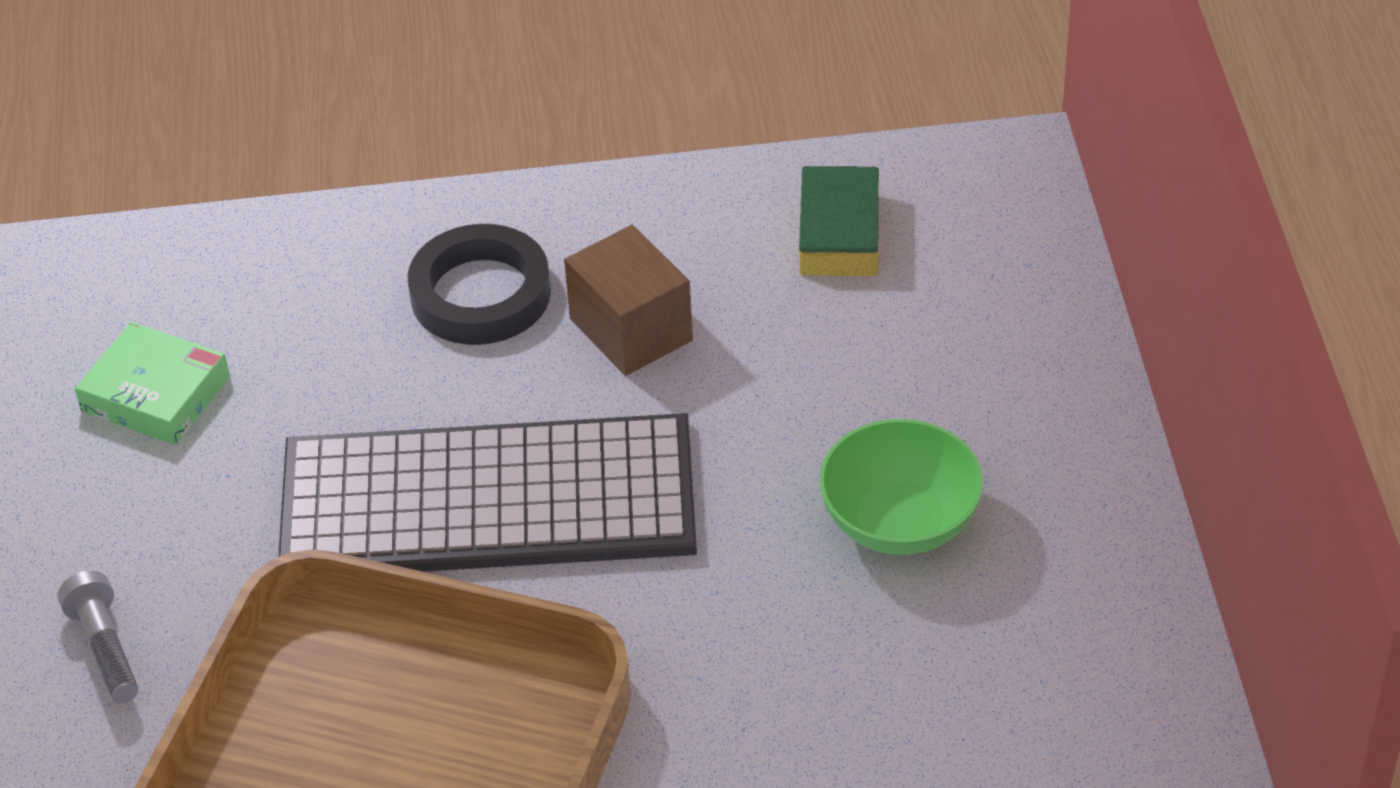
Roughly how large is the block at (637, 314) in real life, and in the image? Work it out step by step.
Physical size ≈ 10.1 cm
Endpoints: (598, 241), (660, 357)
Size in pixels = √((660 - 598)² + (357 - 241)²) = 132 px
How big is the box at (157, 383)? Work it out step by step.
Physical size ≈ 9.3 cm
Endpoints: (96, 362), (209, 402)
Size in pixels = √((209 - 96)² + (402 - 362)²) = 120 px
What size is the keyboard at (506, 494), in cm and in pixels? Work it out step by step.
Physical size ≈ 30.1 cm
Endpoints: (281, 508), (692, 484)
Size in pixels = √((692 - 281)² + (508 - 484)²) = 412 px
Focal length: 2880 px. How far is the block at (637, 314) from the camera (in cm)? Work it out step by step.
Depth = focal length × physical size / size in pixels = 2880 × 10.1 / 132 = 220.4 cm
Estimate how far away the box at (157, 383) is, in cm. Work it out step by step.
Depth = focal length × physical size / size in pixels = 2880 × 9.3 / 120 = 223.2 cm
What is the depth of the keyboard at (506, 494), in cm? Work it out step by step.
Depth = focal length × physical size / size in pixels = 2880 × 30.1 / 412 = 210.4 cm
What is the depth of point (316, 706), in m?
1.99
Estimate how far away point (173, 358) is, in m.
2.19
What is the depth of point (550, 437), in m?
2.14
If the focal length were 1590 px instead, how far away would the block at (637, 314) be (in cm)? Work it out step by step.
Depth = focal length × physical size / size in pixels = 1590 × 10.1 / 132 = 121.7 cm
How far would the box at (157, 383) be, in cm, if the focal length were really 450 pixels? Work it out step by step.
Depth = focal length × physical size / size in pixels = 450 × 9.3 / 120 = 34.9 cm
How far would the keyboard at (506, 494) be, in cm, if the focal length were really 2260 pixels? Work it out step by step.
Depth = focal length × physical size / size in pixels = 2260 × 30.1 / 412 = 165.1 cm
